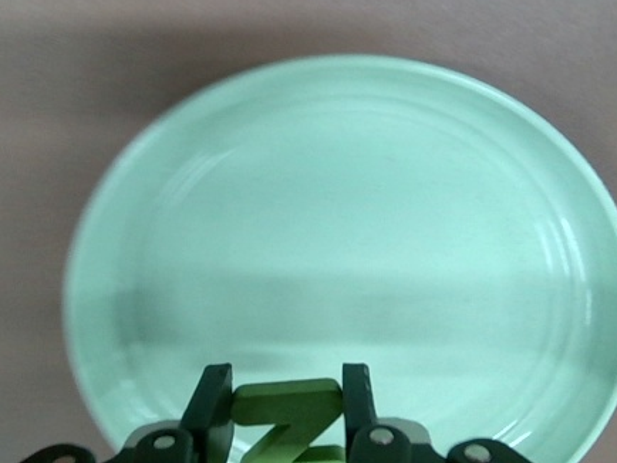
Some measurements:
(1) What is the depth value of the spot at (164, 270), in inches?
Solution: 8.2 inches
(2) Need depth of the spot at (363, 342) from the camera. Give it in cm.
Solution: 21.6 centimetres
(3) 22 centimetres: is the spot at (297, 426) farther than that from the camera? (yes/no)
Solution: no
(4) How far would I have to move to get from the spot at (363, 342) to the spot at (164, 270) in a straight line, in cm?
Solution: 8.1 centimetres
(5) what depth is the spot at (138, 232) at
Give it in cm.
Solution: 19.8 centimetres
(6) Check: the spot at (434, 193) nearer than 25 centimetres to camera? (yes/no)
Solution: yes
